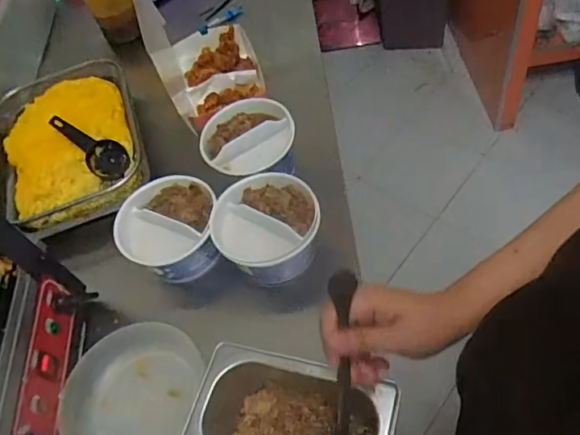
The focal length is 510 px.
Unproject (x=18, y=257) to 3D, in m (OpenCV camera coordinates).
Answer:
(-0.281, 0.041, 0.548)

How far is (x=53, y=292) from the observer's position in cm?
57.8

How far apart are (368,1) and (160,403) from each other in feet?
5.741

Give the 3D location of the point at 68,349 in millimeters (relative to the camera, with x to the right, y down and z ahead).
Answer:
(-242, 145, 577)

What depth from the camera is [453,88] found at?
5.975ft

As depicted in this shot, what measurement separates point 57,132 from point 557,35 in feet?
5.153

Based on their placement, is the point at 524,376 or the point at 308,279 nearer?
the point at 524,376

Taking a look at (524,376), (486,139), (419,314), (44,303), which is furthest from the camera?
(486,139)

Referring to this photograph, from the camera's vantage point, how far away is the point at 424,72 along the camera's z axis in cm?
185.0

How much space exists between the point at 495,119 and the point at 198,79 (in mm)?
1255

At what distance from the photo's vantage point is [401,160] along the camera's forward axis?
1717 mm

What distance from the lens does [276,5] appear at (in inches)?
41.59

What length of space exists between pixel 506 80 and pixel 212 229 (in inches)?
57.08

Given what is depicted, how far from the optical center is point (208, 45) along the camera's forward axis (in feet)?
2.774

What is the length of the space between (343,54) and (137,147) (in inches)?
54.73

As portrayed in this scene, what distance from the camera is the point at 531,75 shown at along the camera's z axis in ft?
5.553

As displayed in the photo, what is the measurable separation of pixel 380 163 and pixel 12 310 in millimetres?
1350

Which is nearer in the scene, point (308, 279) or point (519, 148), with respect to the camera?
point (308, 279)

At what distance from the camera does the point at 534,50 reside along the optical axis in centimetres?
165.9

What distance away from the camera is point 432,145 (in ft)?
5.727

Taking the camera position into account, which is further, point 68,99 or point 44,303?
point 68,99

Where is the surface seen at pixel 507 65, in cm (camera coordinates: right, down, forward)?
(72.3, -50.4, 166.3)

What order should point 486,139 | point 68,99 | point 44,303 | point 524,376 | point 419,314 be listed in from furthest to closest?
1. point 486,139
2. point 68,99
3. point 44,303
4. point 419,314
5. point 524,376
